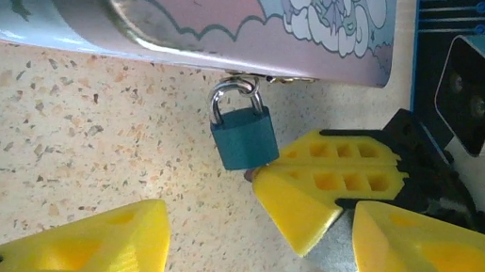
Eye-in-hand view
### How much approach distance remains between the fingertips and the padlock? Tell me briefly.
2.0 inches forward.

